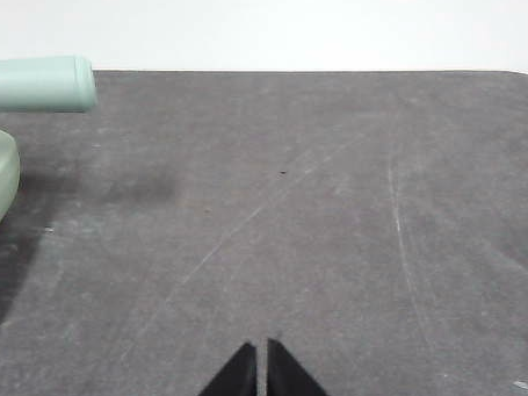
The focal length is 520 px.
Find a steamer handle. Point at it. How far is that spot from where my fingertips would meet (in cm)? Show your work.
Where the fingertips would meet: at (263, 359), depth ≈ 12.3 cm
Steamer handle: at (19, 81), depth ≈ 28.8 cm
Ahead = object depth - fingertip depth = 28.8 - 12.3 = 16.5 cm
Right of the fingertips ≈ -13.2 cm
Down from the fingertips ≈ -11.3 cm
Straight-line distance = √(ahead² + right² + down²) = √(16.5² + (-13.2)² + (-11.3)²) = 24.0 cm
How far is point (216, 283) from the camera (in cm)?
32.8
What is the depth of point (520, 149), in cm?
51.1
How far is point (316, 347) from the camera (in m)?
0.285
